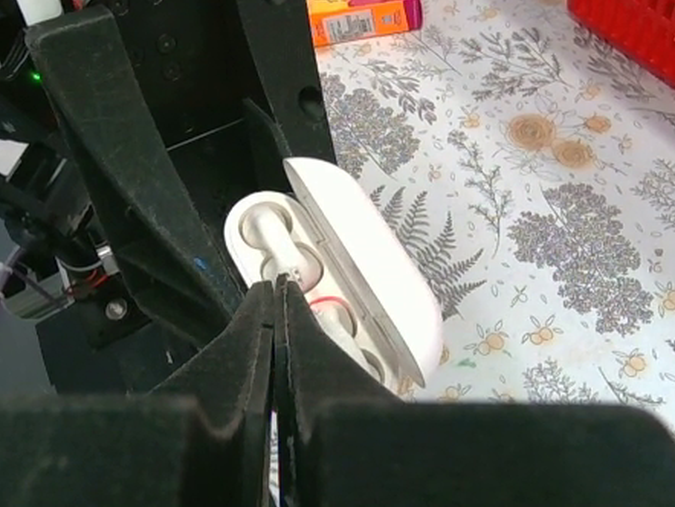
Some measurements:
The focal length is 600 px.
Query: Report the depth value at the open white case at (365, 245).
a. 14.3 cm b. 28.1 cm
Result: a
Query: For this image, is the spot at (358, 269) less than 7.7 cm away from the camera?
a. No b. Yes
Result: a
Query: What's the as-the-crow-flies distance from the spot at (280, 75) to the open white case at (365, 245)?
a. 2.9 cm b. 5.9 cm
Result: b
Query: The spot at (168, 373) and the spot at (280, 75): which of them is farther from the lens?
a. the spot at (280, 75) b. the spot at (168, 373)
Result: b
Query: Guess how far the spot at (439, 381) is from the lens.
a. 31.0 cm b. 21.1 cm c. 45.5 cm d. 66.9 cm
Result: c
